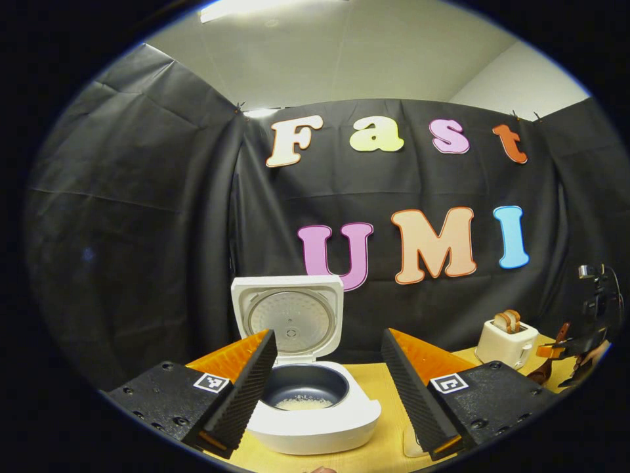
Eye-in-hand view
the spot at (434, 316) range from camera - 673 millimeters
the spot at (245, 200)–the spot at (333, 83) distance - 998 millimeters
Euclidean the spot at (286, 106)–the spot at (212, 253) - 1027 millimeters
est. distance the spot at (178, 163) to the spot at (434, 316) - 1162 millimeters
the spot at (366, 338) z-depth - 743 millimeters
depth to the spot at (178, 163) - 592 millimeters
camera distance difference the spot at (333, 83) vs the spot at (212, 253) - 220 millimeters
